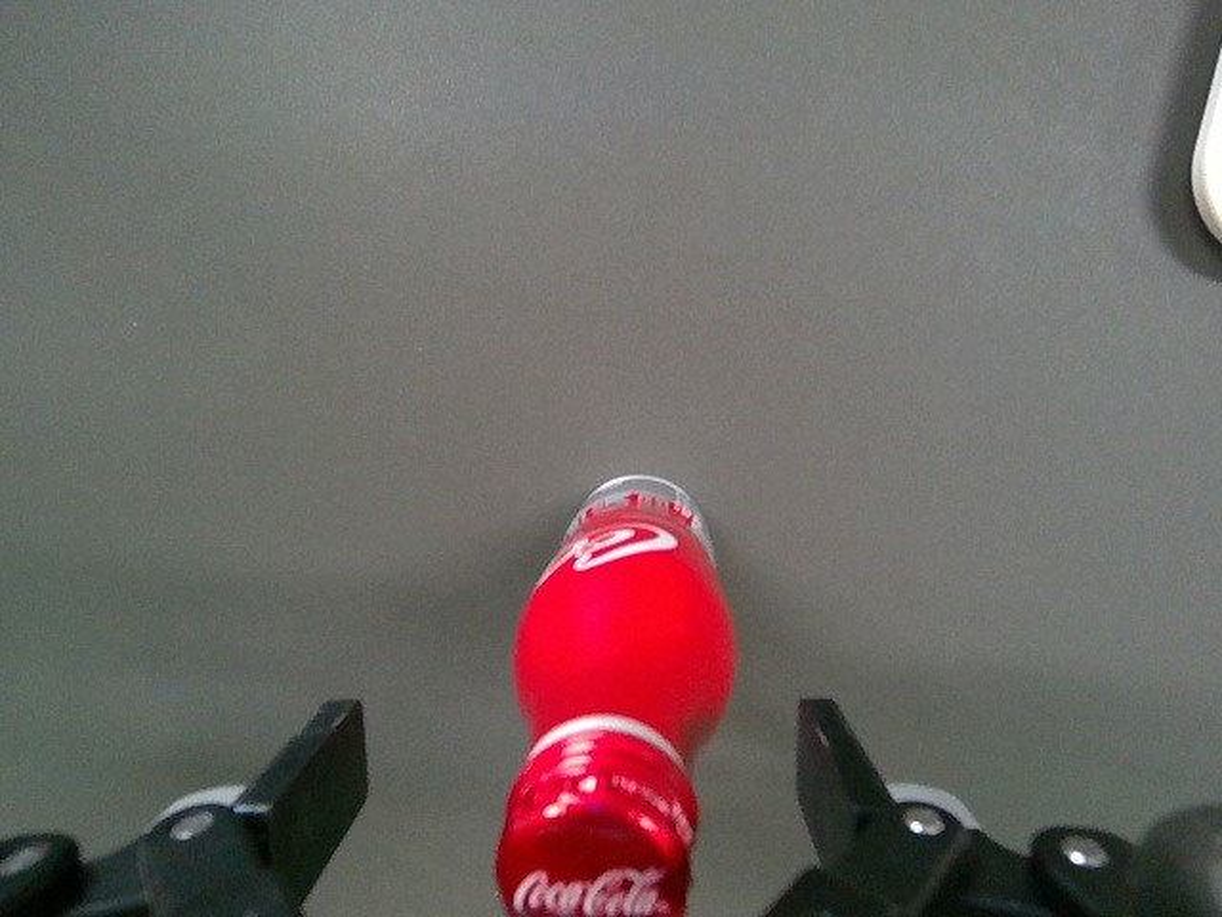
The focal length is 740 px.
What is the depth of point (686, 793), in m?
0.107
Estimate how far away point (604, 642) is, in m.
0.142
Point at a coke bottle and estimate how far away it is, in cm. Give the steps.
Pixel: (627, 658)
Opposite edges: (518, 692), (725, 710)
Size in the image = √((725 - 518)² + (710 - 692)²) = 208 px
True size ≈ 4.2 cm
Distance = focal length · true size / size in the image = 740 · 4.2 / 208 = 14.9 cm
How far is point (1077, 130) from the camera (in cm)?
25.5
